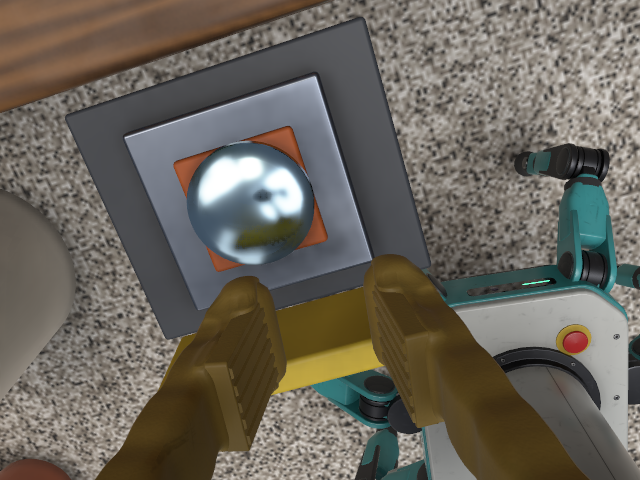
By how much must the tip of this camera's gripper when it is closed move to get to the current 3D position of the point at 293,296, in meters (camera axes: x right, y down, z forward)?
(-0.014, 0.005, 0.123)

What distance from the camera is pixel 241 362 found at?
14.3cm

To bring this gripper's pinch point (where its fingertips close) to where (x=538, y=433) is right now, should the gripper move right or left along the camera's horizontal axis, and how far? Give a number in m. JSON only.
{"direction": "right", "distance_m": 0.035}

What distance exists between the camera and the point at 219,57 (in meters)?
1.103

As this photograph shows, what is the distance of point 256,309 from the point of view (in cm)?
16.0

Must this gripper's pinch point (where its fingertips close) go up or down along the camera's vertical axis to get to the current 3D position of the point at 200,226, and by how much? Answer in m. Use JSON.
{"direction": "up", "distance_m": 0.028}

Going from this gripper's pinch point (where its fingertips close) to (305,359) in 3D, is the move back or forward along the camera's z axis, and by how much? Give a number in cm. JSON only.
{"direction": "forward", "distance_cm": 3.5}

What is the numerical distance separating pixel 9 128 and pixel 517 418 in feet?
4.090

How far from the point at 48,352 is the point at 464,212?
3.090 feet

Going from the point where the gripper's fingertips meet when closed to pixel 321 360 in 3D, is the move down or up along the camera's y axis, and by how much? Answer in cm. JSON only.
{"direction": "down", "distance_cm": 1.9}

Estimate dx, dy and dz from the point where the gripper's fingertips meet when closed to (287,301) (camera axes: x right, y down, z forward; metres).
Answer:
(-0.017, 0.008, 0.124)

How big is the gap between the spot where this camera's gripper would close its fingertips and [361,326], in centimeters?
4.5

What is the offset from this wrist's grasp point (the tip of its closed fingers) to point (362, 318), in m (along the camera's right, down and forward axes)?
(0.014, 0.006, 0.047)

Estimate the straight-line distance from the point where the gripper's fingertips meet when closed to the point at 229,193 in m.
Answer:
0.101

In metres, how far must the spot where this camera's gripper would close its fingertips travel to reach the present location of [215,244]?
0.106

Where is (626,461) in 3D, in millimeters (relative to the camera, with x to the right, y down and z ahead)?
(337, 244, 665)

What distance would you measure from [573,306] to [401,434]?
0.698 metres

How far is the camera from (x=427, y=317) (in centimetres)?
14.0

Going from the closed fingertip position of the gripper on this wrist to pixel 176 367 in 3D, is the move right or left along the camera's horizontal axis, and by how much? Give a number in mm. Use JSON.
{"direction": "left", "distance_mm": 35}

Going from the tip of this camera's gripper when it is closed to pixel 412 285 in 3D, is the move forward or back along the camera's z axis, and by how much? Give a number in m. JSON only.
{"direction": "back", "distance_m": 0.019}
